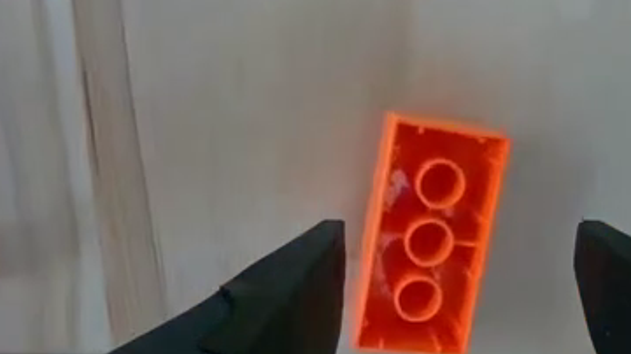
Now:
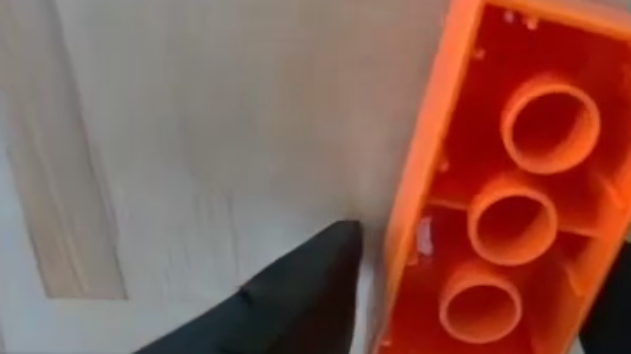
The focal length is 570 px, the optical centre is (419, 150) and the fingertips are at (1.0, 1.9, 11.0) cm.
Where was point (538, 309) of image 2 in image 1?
[449, 297]
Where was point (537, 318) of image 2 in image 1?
[448, 303]
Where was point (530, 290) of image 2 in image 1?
[444, 282]
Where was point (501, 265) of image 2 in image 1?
[426, 266]
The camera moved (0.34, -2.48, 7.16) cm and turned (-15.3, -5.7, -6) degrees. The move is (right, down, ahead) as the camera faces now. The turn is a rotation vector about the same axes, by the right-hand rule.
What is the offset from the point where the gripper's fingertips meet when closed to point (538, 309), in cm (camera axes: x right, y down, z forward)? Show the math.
In image 1: (449, 297)
Lens distortion: small
With the camera's turn undone = (449, 297) rotated by (15.3, 5.7, 6) degrees = (497, 148)
Shift in y = 148 - 309 = -161 px
Pixels from centre = 148 - 150 = -2 px
Depth = (focal length × move down - pixels from centre × move ahead) / shift = (570 × (-2.48) - (-2) × 7.16) / (-161) = (-1413.6 - (-14.32)) / (-161) = -1399.28 / (-161) = 8.7 cm
Right of the camera = (x - centre x) × depth / focal length = (538 - 419) × 8.7 / 570 = 1.8 cm
Down from the camera = (y - centre y) × depth / focal length = (309 - 150) × 8.7 / 570 = 2.4 cm
Offset = (right, down, depth) - fingertips = (1.8, 2.4, 8.7) - (1.0, 1.9, 11.0) = (0.8, 0.5, -2.3) cm
Is that point where the fingertips would close? yes
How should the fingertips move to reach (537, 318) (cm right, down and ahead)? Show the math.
In image 1: (448, 303)
Lens distortion: small
With the camera's turn undone = (448, 303) rotated by (15.3, 5.7, 6) degrees = (496, 153)
Shift in y = 153 - 318 = -165 px
Pixels from centre = 153 - 150 = 3 px
Depth = (focal length × move down - pixels from centre × move ahead) / shift = (570 × (-2.48) - 3 × 7.16) / (-165) = (-1413.6 - 21.48) / (-165) = -1435.08 / (-165) = 8.7 cm
Right of the camera = (x - centre x) × depth / focal length = (537 - 419) × 8.7 / 570 = 1.8 cm
Down from the camera = (y - centre y) × depth / focal length = (318 - 150) × 8.7 / 570 = 2.6 cm
Offset = (right, down, depth) - fingertips = (1.8, 2.6, 8.7) - (1.0, 1.9, 11.0) = (0.8, 0.7, -2.3) cm
Is that point where the fingertips would close? yes
